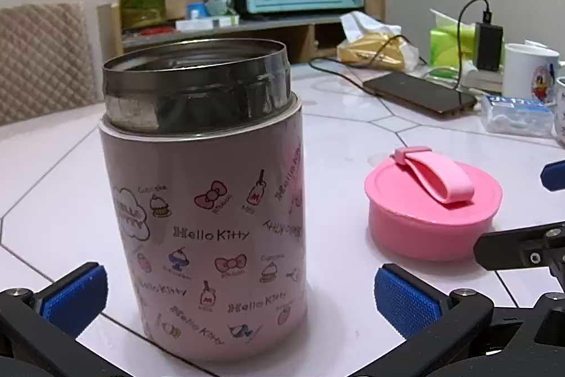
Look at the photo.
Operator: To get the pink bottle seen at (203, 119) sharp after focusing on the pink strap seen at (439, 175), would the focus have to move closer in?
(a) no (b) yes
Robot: b
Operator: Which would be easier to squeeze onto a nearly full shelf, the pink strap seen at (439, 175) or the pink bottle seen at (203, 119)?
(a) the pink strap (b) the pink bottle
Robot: a
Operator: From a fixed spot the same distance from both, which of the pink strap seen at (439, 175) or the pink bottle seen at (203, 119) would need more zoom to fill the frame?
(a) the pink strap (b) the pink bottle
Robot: a
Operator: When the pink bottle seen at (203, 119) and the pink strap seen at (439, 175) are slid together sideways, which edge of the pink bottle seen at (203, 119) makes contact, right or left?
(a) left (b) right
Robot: b
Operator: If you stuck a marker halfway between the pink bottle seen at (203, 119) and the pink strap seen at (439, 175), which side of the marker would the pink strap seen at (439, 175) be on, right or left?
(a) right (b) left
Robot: a
